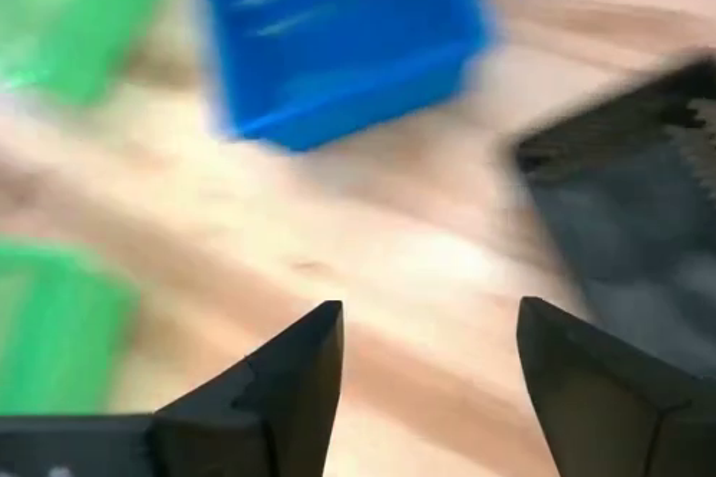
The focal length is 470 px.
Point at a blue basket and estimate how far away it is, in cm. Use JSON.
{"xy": [345, 51], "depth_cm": 34.4}
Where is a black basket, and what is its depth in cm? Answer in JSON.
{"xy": [695, 230], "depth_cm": 23.2}
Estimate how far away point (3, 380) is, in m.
0.327
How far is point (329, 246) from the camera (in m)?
0.306
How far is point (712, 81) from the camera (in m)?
0.224
